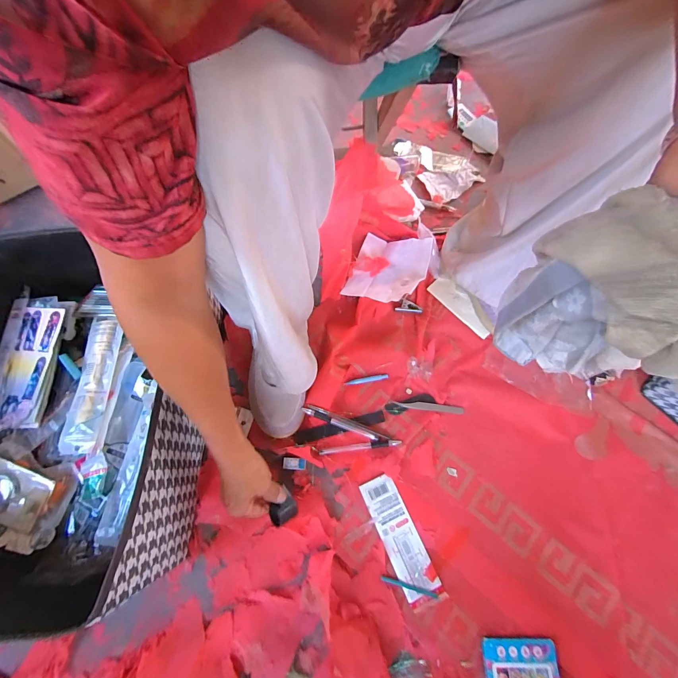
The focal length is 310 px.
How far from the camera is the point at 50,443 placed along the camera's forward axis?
425 millimetres

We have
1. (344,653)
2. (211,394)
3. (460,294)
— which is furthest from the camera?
(460,294)

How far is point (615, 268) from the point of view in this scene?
17.5 centimetres

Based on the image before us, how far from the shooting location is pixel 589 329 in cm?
21.8

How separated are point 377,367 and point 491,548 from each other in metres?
0.308

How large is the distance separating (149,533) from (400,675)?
359 millimetres

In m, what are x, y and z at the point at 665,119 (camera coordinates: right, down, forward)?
(0.269, -0.181, 0.259)

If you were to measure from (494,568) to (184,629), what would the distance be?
42.2 centimetres

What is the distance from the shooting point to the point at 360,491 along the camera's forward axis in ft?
1.559

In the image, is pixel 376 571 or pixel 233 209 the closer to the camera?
pixel 233 209

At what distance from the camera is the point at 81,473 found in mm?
407

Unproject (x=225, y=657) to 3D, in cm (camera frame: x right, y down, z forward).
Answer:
(-14.1, 39.6, 39.1)

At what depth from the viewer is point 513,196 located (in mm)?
375

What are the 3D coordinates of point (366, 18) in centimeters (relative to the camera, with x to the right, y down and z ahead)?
(1.4, -16.4, 16.1)

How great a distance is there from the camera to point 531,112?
0.310m

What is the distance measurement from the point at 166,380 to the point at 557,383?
58.2 centimetres

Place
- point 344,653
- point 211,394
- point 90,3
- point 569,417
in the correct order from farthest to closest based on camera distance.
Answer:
point 569,417 → point 344,653 → point 211,394 → point 90,3

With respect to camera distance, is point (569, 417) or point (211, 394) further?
point (569, 417)

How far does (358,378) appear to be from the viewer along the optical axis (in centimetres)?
54.1

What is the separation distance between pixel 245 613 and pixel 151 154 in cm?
52.1

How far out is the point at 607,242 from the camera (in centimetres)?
17.9

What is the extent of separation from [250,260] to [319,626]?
48.1 centimetres

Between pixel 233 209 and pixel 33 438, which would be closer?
pixel 233 209
